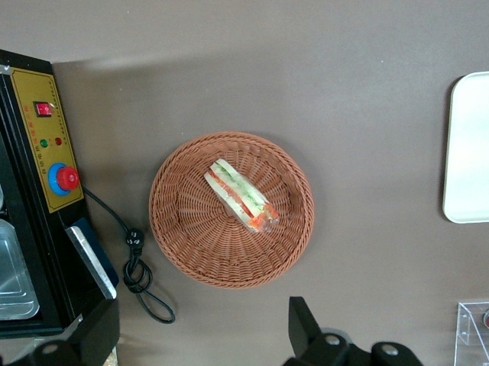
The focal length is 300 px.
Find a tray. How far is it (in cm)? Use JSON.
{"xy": [467, 145], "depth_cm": 51.4}
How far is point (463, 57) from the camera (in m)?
0.488
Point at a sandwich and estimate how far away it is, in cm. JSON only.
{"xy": [240, 197], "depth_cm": 46.4}
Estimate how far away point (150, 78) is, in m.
0.530
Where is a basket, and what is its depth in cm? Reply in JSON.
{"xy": [191, 229], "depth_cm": 58.2}
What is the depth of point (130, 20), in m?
0.510
